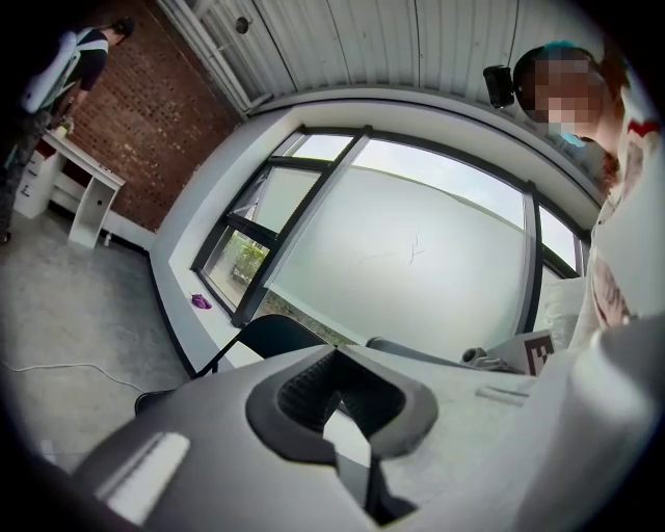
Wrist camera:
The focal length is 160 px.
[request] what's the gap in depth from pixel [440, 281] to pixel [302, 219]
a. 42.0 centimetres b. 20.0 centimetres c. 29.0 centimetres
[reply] c
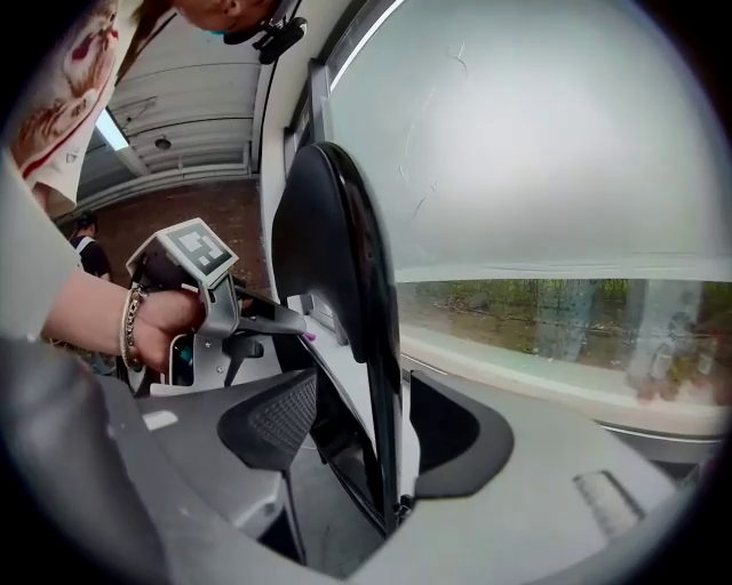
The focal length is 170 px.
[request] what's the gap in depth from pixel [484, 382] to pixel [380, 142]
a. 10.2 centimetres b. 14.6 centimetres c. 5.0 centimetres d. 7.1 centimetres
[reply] b
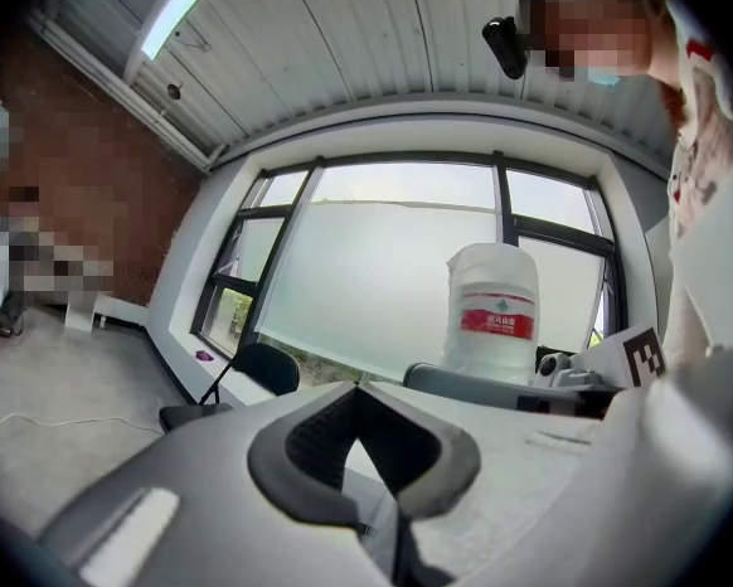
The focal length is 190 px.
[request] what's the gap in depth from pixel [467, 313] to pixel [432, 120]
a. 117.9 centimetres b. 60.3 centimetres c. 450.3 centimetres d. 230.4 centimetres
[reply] b
